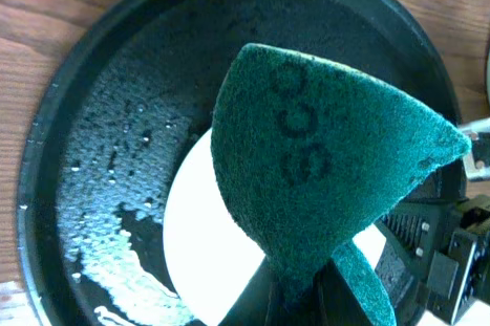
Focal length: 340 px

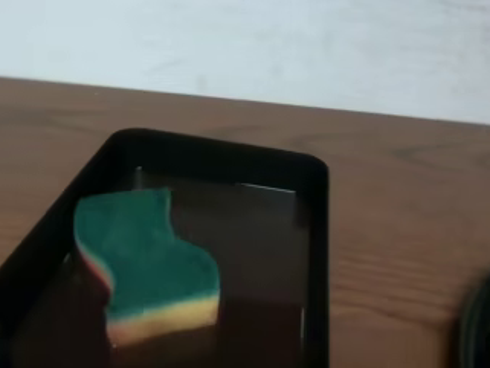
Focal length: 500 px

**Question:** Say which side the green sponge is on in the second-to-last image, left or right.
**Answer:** right

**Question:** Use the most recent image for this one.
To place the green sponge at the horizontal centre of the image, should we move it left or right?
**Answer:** right

